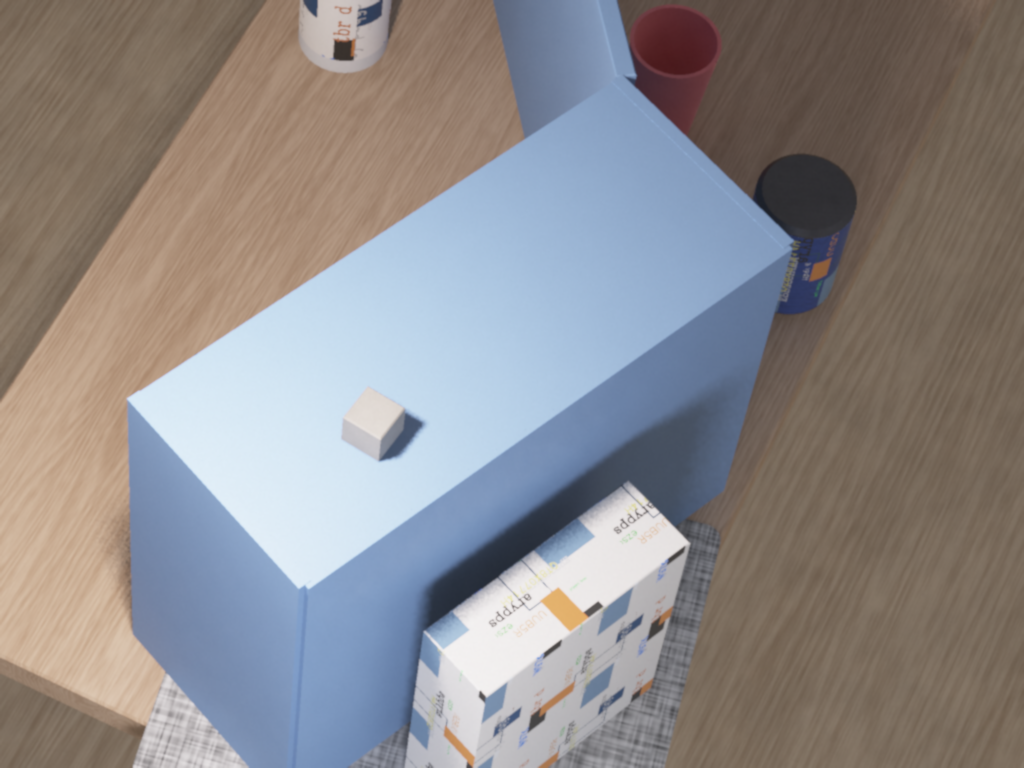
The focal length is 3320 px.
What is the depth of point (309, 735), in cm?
215.1
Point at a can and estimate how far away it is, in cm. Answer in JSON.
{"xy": [809, 220], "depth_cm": 238.5}
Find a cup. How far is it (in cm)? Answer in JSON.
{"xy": [674, 59], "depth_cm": 252.7}
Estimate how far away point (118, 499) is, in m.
2.34
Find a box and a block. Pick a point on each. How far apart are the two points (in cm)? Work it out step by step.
Box: at (550, 643), depth: about 207.6 cm
Block: at (373, 423), depth: about 199.7 cm
Offset in the image plane: about 17.5 cm
Depth offset = 207.6 - 199.7 = 7.9 cm
Distance = sqrt(offset in the image plane^2 + depth offset^2) = sqrt(17.5^2 + 7.9^2) = 19.2 cm
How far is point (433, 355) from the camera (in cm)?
205.8
